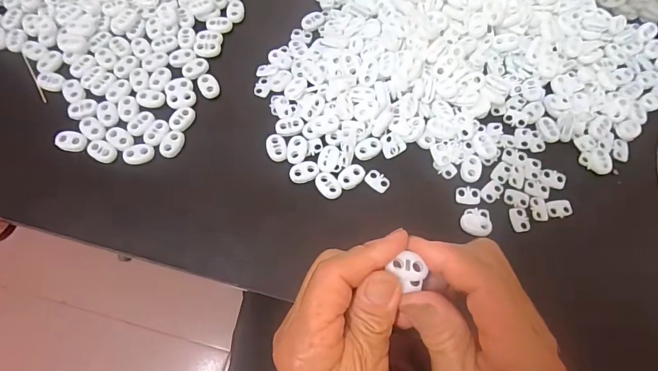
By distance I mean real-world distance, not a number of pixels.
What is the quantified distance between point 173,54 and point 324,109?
0.453 feet

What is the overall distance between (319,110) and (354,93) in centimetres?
3.2

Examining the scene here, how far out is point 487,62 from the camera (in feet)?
1.12

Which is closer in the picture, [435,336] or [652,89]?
[435,336]

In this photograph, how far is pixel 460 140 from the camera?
1.036ft

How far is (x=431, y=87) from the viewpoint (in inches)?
12.81

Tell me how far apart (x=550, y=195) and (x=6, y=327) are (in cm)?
131.8

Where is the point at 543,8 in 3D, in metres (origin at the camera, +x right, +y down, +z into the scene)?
(0.191, -0.158, 0.357)

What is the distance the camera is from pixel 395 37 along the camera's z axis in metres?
0.33

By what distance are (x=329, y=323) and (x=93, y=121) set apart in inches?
9.82

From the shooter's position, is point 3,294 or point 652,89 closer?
point 652,89

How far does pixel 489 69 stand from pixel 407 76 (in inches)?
3.09

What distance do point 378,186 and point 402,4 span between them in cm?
16.6

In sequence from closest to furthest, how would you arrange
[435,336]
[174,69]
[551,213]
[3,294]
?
[435,336]
[551,213]
[174,69]
[3,294]

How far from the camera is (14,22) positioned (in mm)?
346

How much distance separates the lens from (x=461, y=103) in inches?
12.67

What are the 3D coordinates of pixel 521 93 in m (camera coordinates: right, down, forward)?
(0.162, -0.077, 0.336)

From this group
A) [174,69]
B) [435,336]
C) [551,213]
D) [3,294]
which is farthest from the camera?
[3,294]

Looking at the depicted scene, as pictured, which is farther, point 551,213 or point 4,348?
point 4,348

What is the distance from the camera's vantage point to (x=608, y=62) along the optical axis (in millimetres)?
349

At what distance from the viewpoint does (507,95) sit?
1.086ft

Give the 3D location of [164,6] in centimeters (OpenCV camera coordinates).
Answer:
(-14.5, -15.7, 35.2)

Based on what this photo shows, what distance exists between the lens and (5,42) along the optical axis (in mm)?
335
